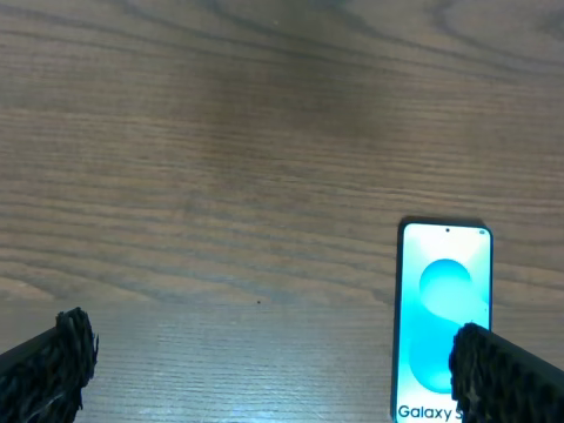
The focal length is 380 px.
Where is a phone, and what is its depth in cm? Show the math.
Location: (443, 268)
Opposite edges: (395, 319), (490, 323)
Span in the image = √((490 - 395)² + (323 - 319)²) = 95 px
Real span ≈ 7.6 cm
Distance = focal length · real span / span in the image = 380 · 7.6 / 95 = 30.4 cm
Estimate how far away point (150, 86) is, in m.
0.299
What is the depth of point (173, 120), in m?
0.298
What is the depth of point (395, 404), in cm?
28.8
